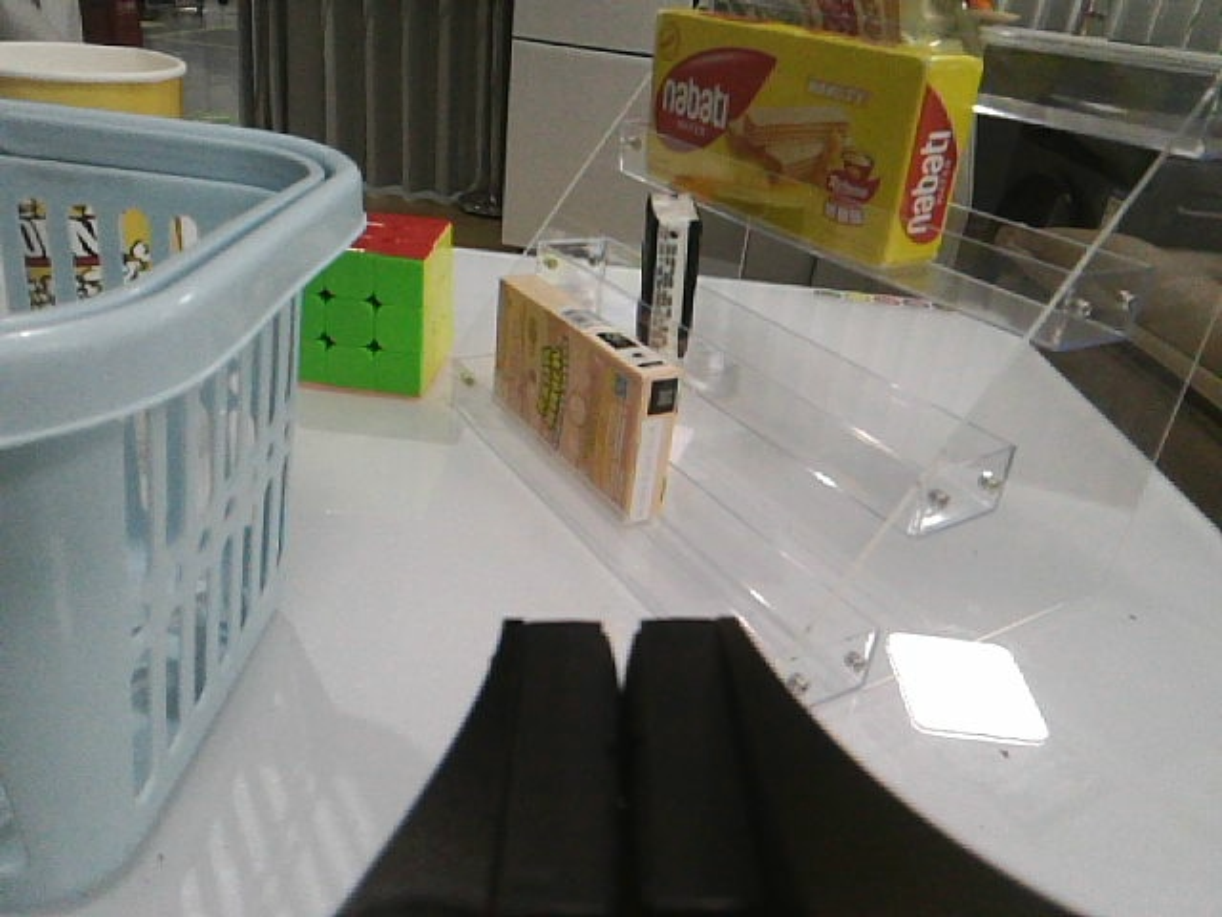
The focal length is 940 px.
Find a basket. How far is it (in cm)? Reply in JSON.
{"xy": [146, 386], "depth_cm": 19.2}
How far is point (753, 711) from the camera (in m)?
0.091
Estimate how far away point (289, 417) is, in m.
0.348
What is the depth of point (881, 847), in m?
0.073
